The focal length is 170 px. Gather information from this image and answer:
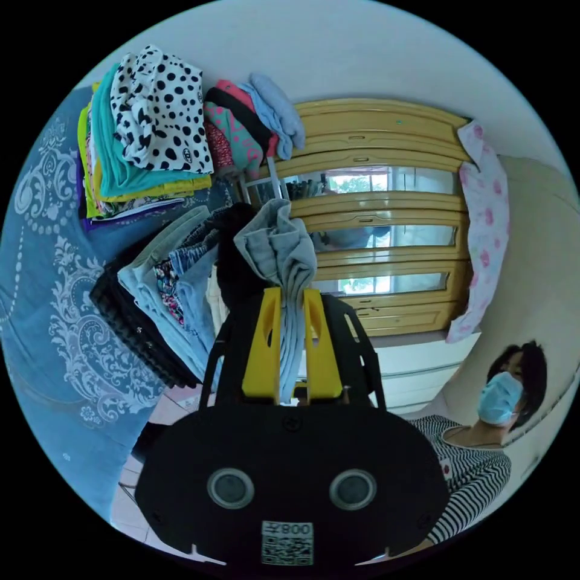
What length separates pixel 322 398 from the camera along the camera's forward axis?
61 mm

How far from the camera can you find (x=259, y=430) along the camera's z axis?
0.044m

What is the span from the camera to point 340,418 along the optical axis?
0.155 ft

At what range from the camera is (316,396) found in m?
0.061

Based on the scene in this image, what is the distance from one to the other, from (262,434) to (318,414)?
20 millimetres

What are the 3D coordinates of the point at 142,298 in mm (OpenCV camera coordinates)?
(-338, 4, 292)

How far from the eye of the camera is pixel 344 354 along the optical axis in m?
0.077

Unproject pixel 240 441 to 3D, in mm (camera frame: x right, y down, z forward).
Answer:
(-17, 46, 41)

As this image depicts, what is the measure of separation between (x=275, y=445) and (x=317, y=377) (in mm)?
34

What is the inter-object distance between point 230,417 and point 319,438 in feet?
0.099

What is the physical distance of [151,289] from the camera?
0.955 feet

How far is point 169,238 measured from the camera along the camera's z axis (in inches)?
14.80

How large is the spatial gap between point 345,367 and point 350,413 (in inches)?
0.96

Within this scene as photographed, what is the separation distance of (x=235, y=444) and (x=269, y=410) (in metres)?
0.017

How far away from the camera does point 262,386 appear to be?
64 mm

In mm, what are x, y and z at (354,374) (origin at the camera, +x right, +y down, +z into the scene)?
(27, 35, 67)

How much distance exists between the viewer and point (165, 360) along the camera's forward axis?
1.553 ft
